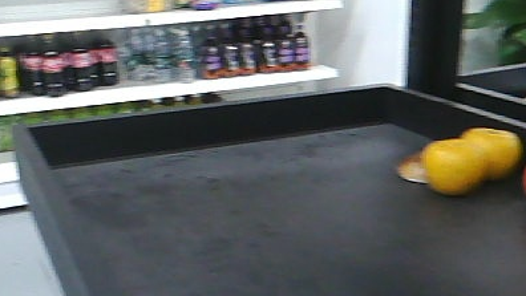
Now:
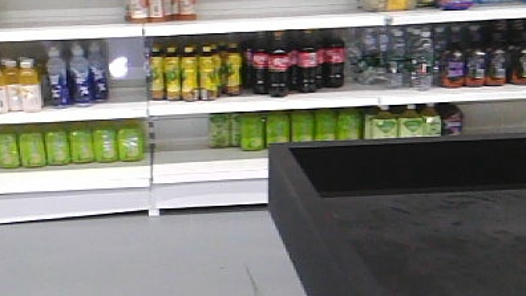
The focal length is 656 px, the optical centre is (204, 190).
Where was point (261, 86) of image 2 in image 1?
[38, 88]
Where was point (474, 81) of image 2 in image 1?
[230, 72]
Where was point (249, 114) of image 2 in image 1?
[30, 116]
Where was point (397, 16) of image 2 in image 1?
[157, 17]
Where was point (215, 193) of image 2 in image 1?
[3, 194]
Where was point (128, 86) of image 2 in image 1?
out of view
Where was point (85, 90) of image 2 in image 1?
out of view
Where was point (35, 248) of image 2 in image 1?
out of view
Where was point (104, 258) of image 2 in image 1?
out of view
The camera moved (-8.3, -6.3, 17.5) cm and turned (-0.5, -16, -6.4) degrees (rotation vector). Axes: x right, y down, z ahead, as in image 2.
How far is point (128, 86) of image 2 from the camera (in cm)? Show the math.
Match in image 1: out of view, so can't triangulate
Depth by eye: about 269.6 cm
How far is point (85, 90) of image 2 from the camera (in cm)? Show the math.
Match in image 1: out of view, so can't triangulate
Depth by eye: about 243.8 cm
